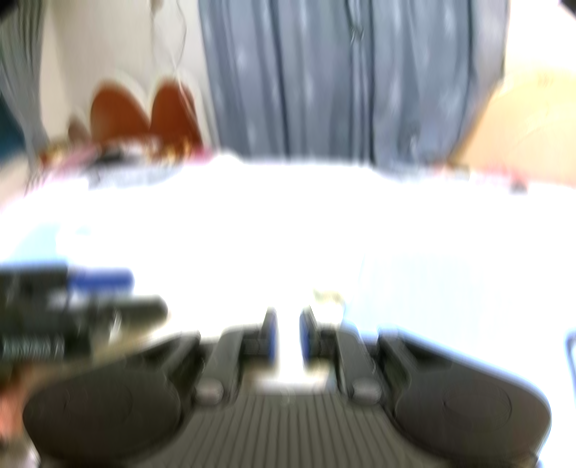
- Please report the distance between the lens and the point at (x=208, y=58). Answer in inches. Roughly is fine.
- ~39 inches
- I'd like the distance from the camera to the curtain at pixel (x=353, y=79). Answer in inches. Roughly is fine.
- ~37 inches
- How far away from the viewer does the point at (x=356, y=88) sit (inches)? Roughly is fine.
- ~38 inches
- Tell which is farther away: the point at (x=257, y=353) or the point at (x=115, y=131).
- the point at (x=115, y=131)
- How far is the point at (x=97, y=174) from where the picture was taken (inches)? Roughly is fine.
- ~19 inches
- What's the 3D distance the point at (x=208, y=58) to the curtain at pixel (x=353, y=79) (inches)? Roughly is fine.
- ~27 inches
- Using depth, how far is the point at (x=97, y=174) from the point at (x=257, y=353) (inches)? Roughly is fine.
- ~24 inches
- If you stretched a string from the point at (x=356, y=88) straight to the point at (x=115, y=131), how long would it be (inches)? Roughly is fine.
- ~59 inches
